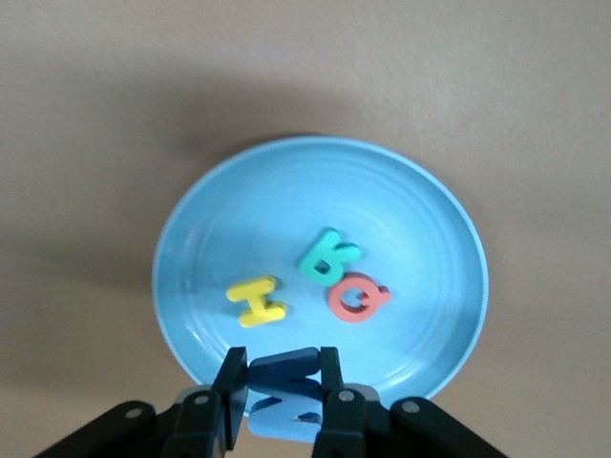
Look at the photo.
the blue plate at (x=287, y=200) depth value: 0.218 m
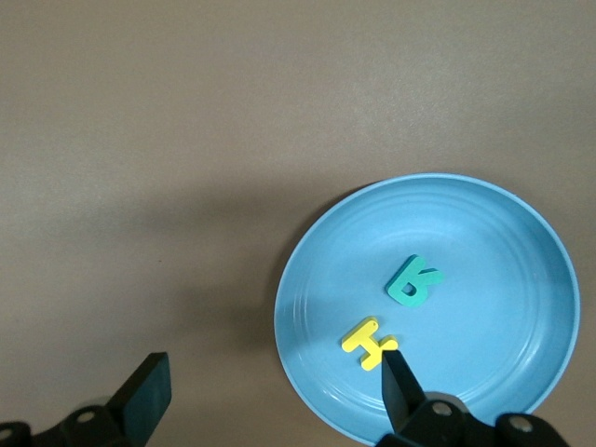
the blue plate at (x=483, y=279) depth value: 0.248 m
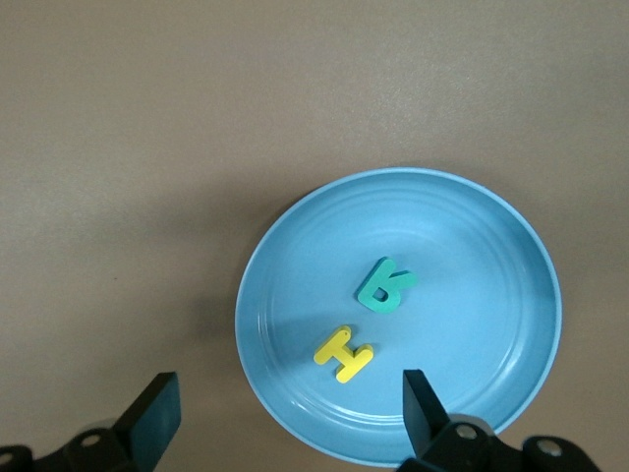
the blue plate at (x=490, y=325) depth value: 0.246 m
